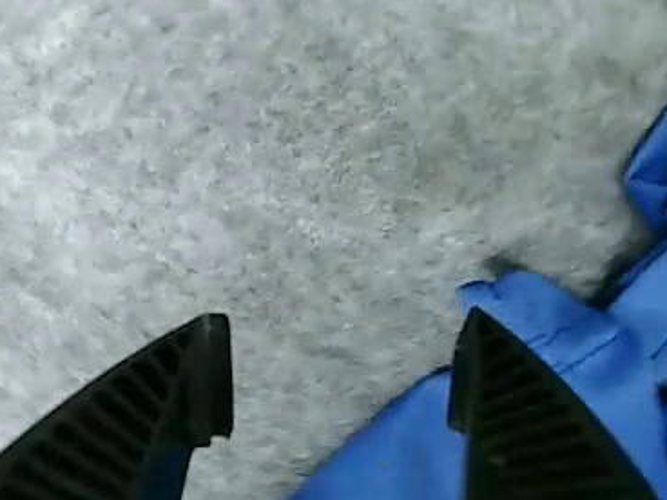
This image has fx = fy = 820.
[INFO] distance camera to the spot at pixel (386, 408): 206 millimetres
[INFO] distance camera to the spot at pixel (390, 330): 190 millimetres
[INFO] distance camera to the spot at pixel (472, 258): 175 millimetres
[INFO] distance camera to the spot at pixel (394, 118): 152 millimetres
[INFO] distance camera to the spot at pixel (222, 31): 140 millimetres
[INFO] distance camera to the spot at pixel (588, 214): 166 millimetres
